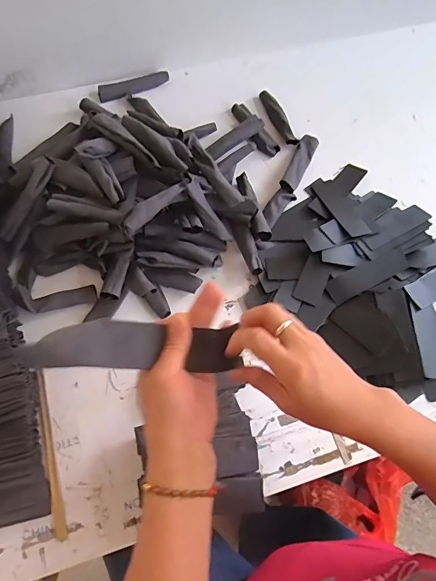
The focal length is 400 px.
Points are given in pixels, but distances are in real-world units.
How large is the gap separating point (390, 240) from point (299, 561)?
20.95 inches

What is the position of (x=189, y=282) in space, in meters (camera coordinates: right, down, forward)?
(-0.050, -0.014, 0.693)

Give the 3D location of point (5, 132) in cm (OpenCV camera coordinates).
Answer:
(-43.0, -32.0, 80.5)

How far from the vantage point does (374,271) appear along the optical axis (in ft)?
2.333

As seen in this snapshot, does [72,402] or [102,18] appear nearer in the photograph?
[72,402]

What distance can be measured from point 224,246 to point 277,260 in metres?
0.102

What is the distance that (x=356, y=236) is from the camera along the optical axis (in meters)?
0.732

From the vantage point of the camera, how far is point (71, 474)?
1.952 feet

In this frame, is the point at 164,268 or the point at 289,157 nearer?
the point at 164,268

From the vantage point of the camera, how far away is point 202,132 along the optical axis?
0.819 metres

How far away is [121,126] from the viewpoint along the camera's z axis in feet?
2.149

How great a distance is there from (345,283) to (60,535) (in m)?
0.590

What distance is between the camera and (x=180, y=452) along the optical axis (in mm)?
336

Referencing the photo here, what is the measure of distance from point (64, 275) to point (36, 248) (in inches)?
2.63

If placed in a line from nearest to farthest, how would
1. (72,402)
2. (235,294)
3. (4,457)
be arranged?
1. (4,457)
2. (72,402)
3. (235,294)

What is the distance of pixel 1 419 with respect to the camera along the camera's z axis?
0.557 meters

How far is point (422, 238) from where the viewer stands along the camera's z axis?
2.412 ft

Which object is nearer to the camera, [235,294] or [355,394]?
[355,394]

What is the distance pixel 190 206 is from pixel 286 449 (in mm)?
426

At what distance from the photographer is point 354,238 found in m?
0.731

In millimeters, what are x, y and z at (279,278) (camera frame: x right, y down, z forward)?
(109, -21, 706)

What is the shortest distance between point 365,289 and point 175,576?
21.11 inches

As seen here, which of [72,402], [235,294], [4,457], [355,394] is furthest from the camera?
[235,294]
